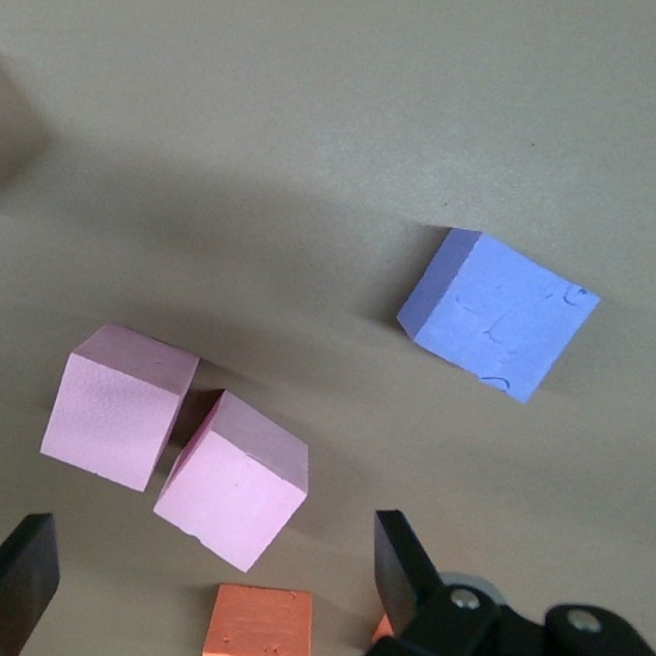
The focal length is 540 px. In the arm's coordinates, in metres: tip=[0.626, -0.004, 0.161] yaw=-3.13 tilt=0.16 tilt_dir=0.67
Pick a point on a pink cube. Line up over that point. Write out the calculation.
Pink cube: at (126, 379)
Going straight down, the gripper lands at: (264, 363)
Offset right in the image ≈ -0.063 m
Offset up in the image ≈ 0.010 m (measured parallel to the ground, though from here the point appears below the landing spot)
Image right, in the arm's axes = (cos(yaw), sin(yaw)) = (cos(-3.13), sin(-3.13)) = (-1.000, -0.012)
Image up, in the arm's axes = (-sin(yaw), cos(yaw)) = (0.012, -1.000)
Move = offset right × image right + offset up × image up = -0.063 × (-1.000, -0.012) + 0.010 × (0.012, -1.000) = (0.063, -0.009) m
Goal = tip + move = (0.626, -0.004) + (0.063, -0.009) = (0.689, -0.013) m
Distance to move = √(0.063² + (-0.009)²) = 0.064 m
Already lined up (within 0.02 m)? 0.064 ≥ 0.02, so no
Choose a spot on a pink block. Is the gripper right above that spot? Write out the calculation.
Pink block: at (238, 481)
Going straight down, the gripper lands at: (264, 363)
Offset right in the image ≈ -0.009 m
Offset up in the image ≈ -0.046 m
Image right, in the arm's axes = (cos(yaw), sin(yaw)) = (cos(-3.13), sin(-3.13)) = (-1.000, -0.012)
Image up, in the arm's axes = (-sin(yaw), cos(yaw)) = (0.012, -1.000)
Move = offset right × image right + offset up × image up = -0.009 × (-1.000, -0.012) + (-0.046) × (0.012, -1.000) = (0.008, 0.046) m
Goal = tip + move = (0.626, -0.004) + (0.008, 0.046) = (0.634, 0.042) m
Distance to move = √(0.008² + 0.046²) = 0.047 m
Lined up (within 0.02 m)? 0.047 ≥ 0.02, so no
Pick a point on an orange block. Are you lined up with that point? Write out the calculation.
Orange block: at (256, 621)
Going straight down, the gripper lands at: (264, 363)
Offset right in the image ≈ -0.004 m
Offset up in the image ≈ -0.157 m
Image right, in the arm's axes = (cos(yaw), sin(yaw)) = (cos(-3.13), sin(-3.13)) = (-1.000, -0.012)
Image up, in the arm's axes = (-sin(yaw), cos(yaw)) = (0.012, -1.000)
Move = offset right × image right + offset up × image up = -0.004 × (-1.000, -0.012) + (-0.157) × (0.012, -1.000) = (0.002, 0.157) m
Goal = tip + move = (0.626, -0.004) + (0.002, 0.157) = (0.628, 0.153) m
Distance to move = √(0.002² + 0.157²) = 0.157 m
Lined up (within 0.02 m)? 0.157 ≥ 0.02, so no
